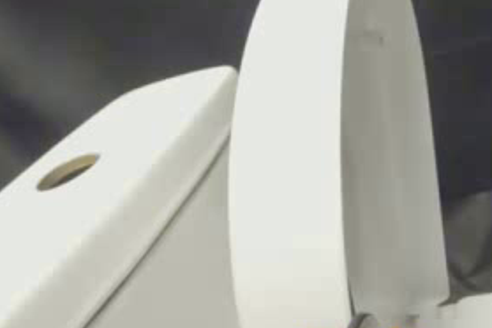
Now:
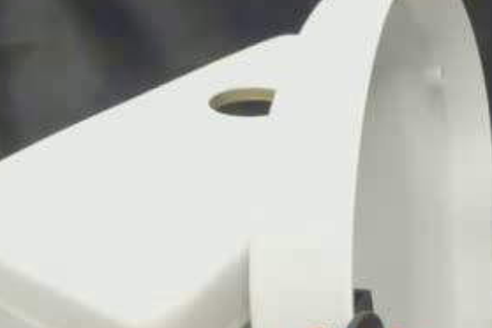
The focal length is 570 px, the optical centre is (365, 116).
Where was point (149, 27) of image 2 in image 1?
[59, 123]
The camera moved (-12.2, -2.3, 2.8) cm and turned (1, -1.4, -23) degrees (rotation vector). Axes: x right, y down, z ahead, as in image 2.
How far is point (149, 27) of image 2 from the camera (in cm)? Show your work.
Match in image 1: (59, 123)
Lens distortion: too large to triangulate
Estimated depth ≈ 95.8 cm
